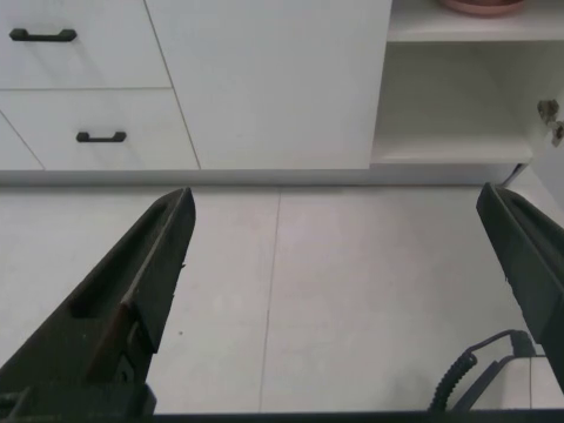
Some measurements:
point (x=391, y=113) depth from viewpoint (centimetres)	90.6
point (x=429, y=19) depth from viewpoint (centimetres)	63.8
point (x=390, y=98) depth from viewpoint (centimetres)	94.3
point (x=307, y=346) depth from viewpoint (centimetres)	69.3
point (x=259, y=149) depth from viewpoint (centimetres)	80.9
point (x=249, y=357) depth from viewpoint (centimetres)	68.7
